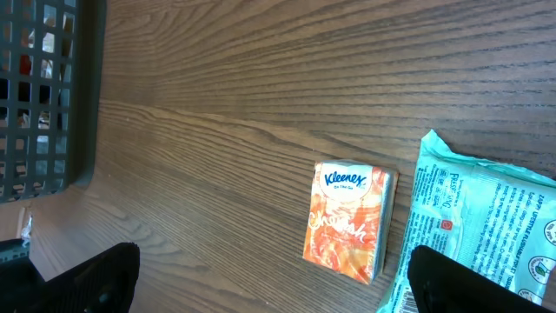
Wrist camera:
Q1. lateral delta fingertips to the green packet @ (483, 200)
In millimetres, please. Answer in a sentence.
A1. I need to move sideways to line up with the green packet @ (483, 200), and the move is 104 mm right.

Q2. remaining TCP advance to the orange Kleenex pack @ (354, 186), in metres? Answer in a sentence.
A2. The along-axis distance from the fingertips to the orange Kleenex pack @ (354, 186) works out to 0.084 m.

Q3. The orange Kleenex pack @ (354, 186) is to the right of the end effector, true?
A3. Yes

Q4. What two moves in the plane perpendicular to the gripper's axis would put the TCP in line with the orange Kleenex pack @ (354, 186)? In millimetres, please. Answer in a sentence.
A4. To center the orange Kleenex pack @ (354, 186) on the tool axis, the gripper moves 49 mm right and 22 mm down.

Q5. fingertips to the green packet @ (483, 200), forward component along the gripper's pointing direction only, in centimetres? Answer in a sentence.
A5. In the pointing direction, the distance still to close between the jaws and the green packet @ (483, 200) is 4.7 cm.

